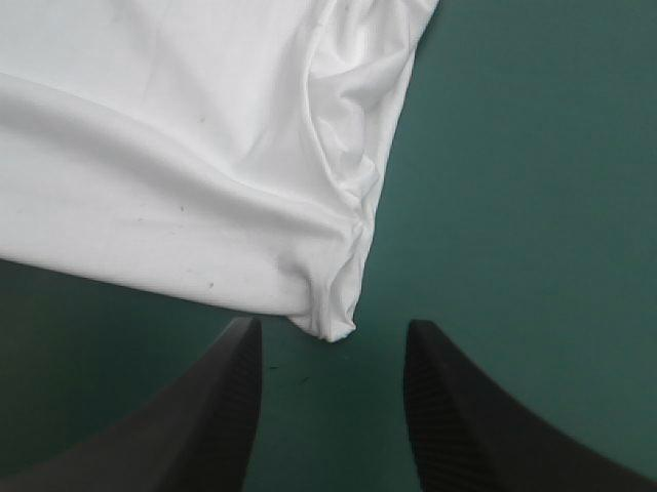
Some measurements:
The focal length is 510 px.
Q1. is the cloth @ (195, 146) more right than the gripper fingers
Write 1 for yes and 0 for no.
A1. 0

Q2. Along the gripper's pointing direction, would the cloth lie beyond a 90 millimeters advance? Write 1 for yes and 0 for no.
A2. 1

